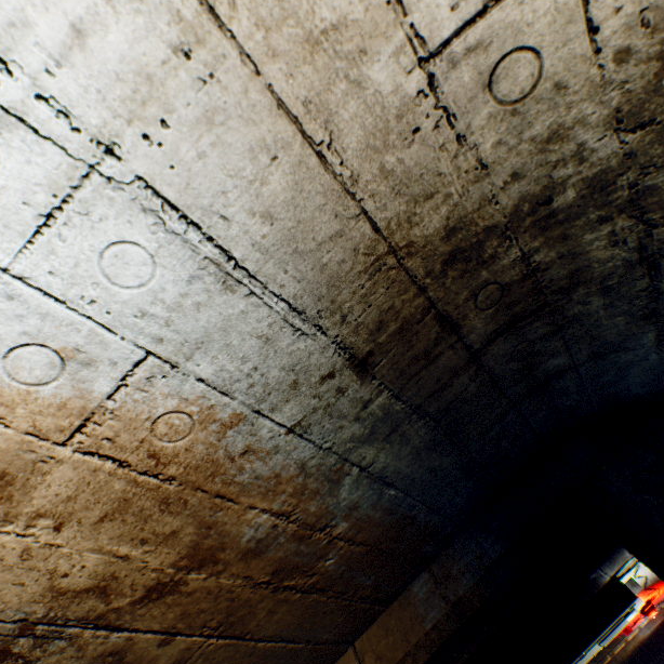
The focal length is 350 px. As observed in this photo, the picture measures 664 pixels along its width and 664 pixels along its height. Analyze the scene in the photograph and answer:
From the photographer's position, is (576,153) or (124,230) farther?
(576,153)

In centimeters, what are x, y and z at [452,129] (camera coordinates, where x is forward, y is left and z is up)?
(89, -31, 53)

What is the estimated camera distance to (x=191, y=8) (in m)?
0.67

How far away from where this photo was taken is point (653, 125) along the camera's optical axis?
2.78 feet

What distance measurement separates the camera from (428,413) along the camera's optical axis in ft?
4.83

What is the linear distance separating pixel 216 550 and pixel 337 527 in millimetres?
519

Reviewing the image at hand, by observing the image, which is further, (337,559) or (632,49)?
(337,559)

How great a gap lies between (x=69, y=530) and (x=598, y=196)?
6.08 ft

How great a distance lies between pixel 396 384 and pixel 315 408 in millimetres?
331

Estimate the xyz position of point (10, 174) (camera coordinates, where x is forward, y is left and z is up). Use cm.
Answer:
(68, 62, 30)

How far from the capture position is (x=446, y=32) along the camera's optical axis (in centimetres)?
77

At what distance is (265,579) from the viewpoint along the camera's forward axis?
4.91 feet

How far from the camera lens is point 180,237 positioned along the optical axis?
0.84 meters

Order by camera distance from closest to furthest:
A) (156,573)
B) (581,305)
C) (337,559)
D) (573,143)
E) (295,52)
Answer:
(295,52) → (573,143) → (156,573) → (581,305) → (337,559)

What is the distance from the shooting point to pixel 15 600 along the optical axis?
107 cm

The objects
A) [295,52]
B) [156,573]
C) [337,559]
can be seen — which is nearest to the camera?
[295,52]

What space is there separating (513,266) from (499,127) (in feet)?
1.53

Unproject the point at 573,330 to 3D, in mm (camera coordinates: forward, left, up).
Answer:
(1426, -1010, 6)

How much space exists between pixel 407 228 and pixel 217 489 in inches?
41.8

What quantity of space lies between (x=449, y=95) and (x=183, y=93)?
0.61 m

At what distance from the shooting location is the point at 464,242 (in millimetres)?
1107

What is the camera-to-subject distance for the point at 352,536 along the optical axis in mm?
1619

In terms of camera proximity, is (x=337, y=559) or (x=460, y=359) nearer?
(x=460, y=359)
